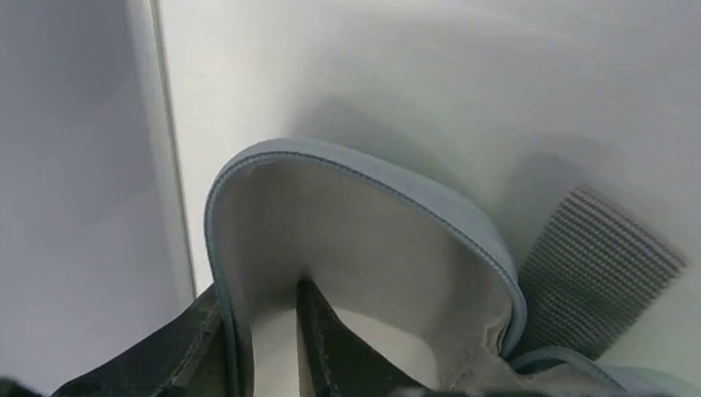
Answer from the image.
the point at (688,315) distance from viewpoint (inches) = 4
distance camera to the point at (448,173) (inches) = 5
estimated depth of the point at (100,347) (inches) = 9
the point at (316,286) camera distance (inches) = 5
sensor-to-point at (609,126) distance (inches) = 4
the point at (192,362) / the point at (100,347) distance (inches) = 7
depth reading for the point at (192,362) (inches) = 3
sensor-to-point at (518,64) distance (inches) = 4
